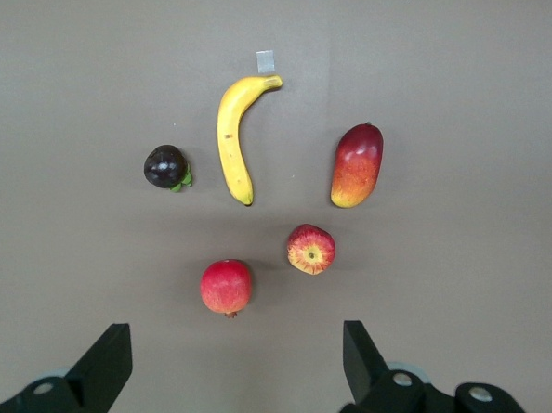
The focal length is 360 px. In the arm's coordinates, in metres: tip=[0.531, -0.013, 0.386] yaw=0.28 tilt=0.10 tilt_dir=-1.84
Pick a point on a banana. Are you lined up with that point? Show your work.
Banana: pixel (245, 90)
Where the gripper would land: (268, 190)
Error right in the image ≈ -0.028 m
Error up in the image ≈ 0.144 m
Image right, in the arm's axes = (cos(yaw), sin(yaw)) = (cos(0.28), sin(0.28)) = (0.961, 0.276)
Image up, in the arm's axes = (-sin(yaw), cos(yaw)) = (-0.276, 0.961)
Move = error right × image right + error up × image up = -0.028 × (0.961, 0.276) + 0.144 × (-0.276, 0.961) = (-0.067, 0.131) m
New position = tip + move = (0.531, -0.013) + (-0.067, 0.131) = (0.464, 0.118) m
Length of the move = √((-0.067)² + 0.131²) = 0.147 m
Lined up (within 0.02 m)? 0.147 ≥ 0.02, so no
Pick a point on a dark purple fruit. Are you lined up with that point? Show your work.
Dark purple fruit: pixel (164, 166)
Where the gripper would land: (268, 190)
Error right in the image ≈ -0.142 m
Error up in the image ≈ 0.043 m
Image right, in the arm's axes = (cos(yaw), sin(yaw)) = (cos(0.28), sin(0.28)) = (0.961, 0.276)
Image up, in the arm's axes = (-sin(yaw), cos(yaw)) = (-0.276, 0.961)
Move = error right × image right + error up × image up = -0.142 × (0.961, 0.276) + 0.043 × (-0.276, 0.961) = (-0.148, 0.002) m
New position = tip + move = (0.531, -0.013) + (-0.148, 0.002) = (0.383, -0.011) m
Length of the move = √((-0.148)² + 0.002²) = 0.148 m
Lined up (within 0.02 m)? 0.148 ≥ 0.02, so no
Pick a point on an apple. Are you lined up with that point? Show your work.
Apple: pixel (311, 246)
Where the gripper would land: (268, 190)
Error right in the image ≈ 0.060 m
Error up in the image ≈ -0.072 m
Image right, in the arm's axes = (cos(yaw), sin(yaw)) = (cos(0.28), sin(0.28)) = (0.961, 0.276)
Image up, in the arm's axes = (-sin(yaw), cos(yaw)) = (-0.276, 0.961)
Move = error right × image right + error up × image up = 0.060 × (0.961, 0.276) + (-0.072) × (-0.276, 0.961) = (0.078, -0.053) m
New position = tip + move = (0.531, -0.013) + (0.078, -0.053) = (0.609, -0.066) m
Length of the move = √(0.078² + (-0.053)²) = 0.094 m
Lined up (within 0.02 m)? 0.094 ≥ 0.02, so no
